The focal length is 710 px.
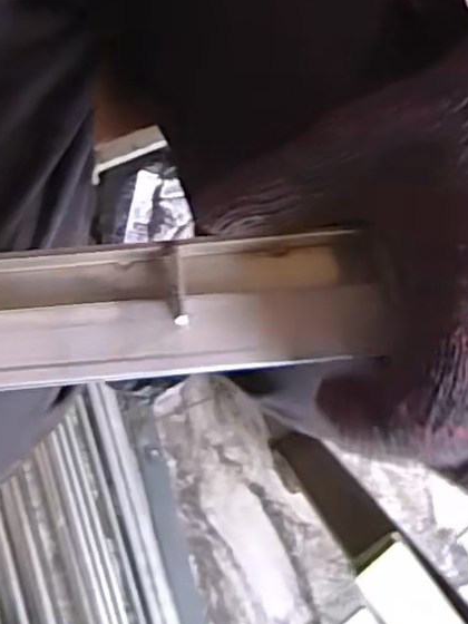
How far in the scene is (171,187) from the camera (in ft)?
2.364

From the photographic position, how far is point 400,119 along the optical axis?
0.224 metres

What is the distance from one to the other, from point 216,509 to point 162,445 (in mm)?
80

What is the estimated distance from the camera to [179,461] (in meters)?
0.735

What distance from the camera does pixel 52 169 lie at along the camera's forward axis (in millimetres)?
300

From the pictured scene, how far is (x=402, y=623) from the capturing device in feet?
1.141

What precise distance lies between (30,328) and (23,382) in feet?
0.060

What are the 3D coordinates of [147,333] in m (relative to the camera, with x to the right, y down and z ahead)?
(-0.030, 0.005, 0.249)

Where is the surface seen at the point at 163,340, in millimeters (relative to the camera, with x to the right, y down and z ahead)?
(-25, 8, 249)

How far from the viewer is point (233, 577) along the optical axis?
0.742 metres

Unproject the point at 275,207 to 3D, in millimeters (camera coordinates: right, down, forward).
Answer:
(13, -35, 228)

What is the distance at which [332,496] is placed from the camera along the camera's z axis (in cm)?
60.3

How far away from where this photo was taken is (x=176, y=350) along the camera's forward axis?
0.817 ft

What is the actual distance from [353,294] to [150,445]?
1.676ft

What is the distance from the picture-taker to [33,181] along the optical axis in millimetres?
288

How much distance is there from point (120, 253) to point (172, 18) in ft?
0.541
